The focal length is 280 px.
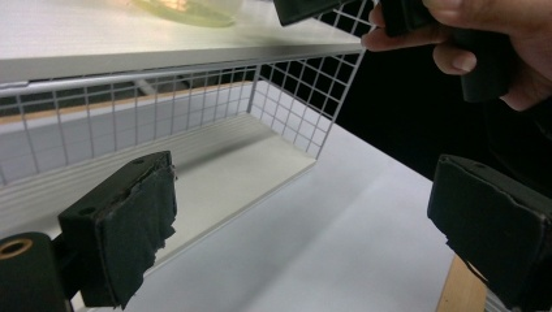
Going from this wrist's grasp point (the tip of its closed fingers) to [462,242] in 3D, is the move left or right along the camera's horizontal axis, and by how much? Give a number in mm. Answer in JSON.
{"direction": "right", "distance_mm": 43}

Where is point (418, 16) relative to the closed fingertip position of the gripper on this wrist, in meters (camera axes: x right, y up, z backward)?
(0.077, 0.092, -0.056)

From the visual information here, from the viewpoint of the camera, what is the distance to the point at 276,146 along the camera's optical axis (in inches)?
17.53

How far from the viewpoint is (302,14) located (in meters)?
0.16

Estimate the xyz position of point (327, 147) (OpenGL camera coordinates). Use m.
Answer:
(0.092, 0.016, -0.511)

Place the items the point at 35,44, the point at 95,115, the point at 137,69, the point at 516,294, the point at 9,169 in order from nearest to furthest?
the point at 516,294 → the point at 35,44 → the point at 137,69 → the point at 9,169 → the point at 95,115

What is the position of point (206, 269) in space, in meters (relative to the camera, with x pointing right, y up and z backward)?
(-0.067, -0.108, -0.269)

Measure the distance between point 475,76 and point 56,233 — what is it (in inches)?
13.59

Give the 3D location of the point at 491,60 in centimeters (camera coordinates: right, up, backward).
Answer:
(13.4, 6.0, -17.4)

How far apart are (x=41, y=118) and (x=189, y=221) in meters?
0.25

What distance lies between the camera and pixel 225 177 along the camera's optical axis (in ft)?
1.17

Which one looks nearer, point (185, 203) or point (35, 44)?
point (35, 44)

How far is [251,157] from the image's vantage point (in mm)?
404

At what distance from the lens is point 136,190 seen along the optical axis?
6.8 cm

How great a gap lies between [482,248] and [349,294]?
0.25 meters

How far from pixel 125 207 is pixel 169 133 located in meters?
0.37

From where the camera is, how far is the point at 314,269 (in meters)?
0.30

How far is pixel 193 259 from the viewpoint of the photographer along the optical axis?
10.79 inches

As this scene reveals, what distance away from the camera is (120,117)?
0.41 meters

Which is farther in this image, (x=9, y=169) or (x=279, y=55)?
(x=9, y=169)

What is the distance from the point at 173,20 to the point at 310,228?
265mm

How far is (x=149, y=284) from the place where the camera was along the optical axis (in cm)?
24.4

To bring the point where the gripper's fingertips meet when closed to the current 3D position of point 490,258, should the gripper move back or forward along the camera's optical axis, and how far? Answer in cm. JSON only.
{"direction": "back", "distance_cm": 4.4}

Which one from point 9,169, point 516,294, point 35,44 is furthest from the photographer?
point 9,169

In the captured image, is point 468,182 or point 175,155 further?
point 175,155

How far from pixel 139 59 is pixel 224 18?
9.1cm

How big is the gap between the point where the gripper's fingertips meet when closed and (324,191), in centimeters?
30.7
